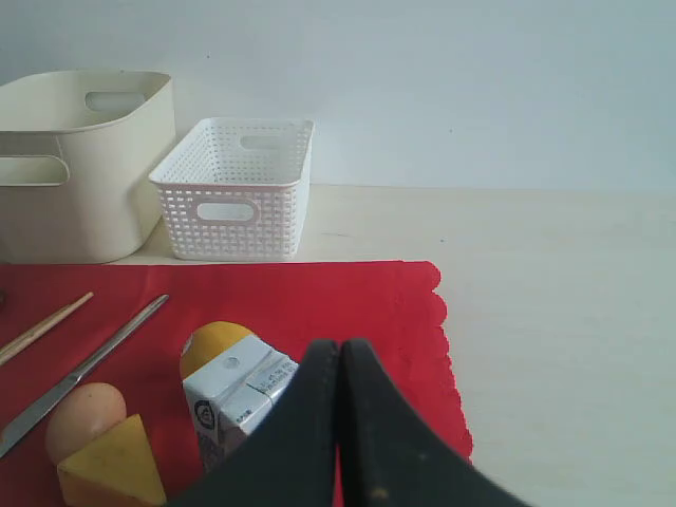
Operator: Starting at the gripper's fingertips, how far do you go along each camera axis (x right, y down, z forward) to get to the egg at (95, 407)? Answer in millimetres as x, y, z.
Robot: (-146, 71, 196)
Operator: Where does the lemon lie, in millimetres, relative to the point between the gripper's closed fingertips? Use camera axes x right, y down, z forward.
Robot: (-81, 35, 223)
